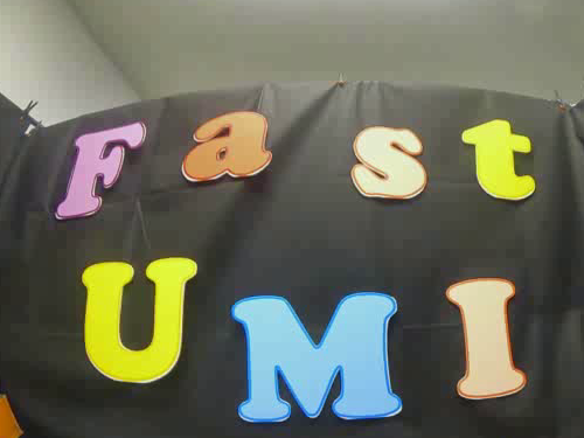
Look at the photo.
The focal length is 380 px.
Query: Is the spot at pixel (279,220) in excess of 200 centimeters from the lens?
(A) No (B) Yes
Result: A
